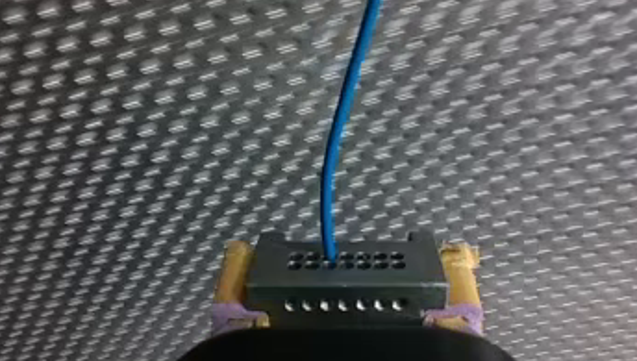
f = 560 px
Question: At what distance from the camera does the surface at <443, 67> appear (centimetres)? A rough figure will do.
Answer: 31

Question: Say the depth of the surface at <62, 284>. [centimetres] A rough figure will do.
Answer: 44

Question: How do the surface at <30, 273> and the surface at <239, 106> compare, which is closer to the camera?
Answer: surface at <239, 106>

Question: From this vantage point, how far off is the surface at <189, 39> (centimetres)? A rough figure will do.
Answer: 31

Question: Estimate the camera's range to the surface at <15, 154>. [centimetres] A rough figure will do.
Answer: 36

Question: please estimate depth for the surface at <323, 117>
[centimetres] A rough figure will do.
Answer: 34

